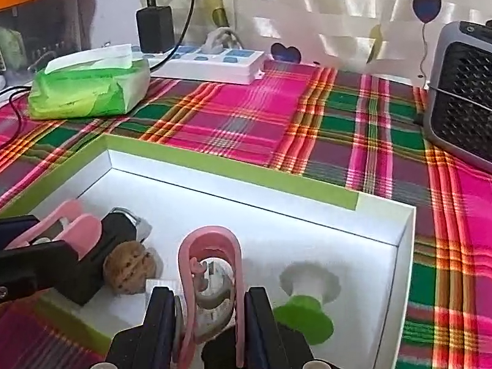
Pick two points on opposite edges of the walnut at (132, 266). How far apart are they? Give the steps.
True size ≈ 2.9 cm
Edges: (111, 288), (147, 251)
Size in pixels = √((147 - 111)² + (288 - 251)²) = 52 px
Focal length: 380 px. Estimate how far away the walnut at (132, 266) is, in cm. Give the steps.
Distance = focal length · true size / size in pixels = 380 · 2.9 / 52 = 21.2 cm
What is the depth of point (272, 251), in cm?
23.5
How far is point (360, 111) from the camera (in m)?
0.388
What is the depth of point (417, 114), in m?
0.388
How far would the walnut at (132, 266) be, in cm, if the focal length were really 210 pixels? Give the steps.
Distance = focal length · true size / size in pixels = 210 · 2.9 / 52 = 11.7 cm
